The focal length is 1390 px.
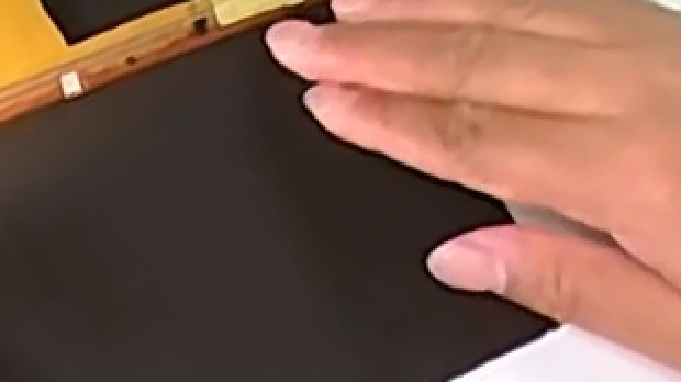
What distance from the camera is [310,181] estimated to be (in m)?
0.35

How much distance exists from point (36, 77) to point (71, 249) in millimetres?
48

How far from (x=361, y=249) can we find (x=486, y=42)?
5.9cm

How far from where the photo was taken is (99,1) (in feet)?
1.19

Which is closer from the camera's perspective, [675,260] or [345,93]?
[675,260]

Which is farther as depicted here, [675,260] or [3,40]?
[3,40]

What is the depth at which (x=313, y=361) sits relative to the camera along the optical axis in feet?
1.06

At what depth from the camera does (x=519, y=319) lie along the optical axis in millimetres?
333

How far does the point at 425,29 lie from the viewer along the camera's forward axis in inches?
13.69

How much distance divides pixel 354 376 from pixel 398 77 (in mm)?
74

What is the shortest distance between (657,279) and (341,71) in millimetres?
92

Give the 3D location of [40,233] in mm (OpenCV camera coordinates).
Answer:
(-72, 10, 329)

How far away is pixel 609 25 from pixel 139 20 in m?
0.12

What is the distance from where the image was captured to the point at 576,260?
32.0cm

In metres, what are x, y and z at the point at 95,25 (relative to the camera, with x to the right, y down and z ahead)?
(-0.064, -0.043, 0.358)

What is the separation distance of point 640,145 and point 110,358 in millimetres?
127

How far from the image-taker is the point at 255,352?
0.32 meters

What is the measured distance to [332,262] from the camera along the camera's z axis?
13.40 inches

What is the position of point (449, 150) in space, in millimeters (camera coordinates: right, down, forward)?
(26, -10, 334)

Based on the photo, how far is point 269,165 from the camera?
1.149 feet
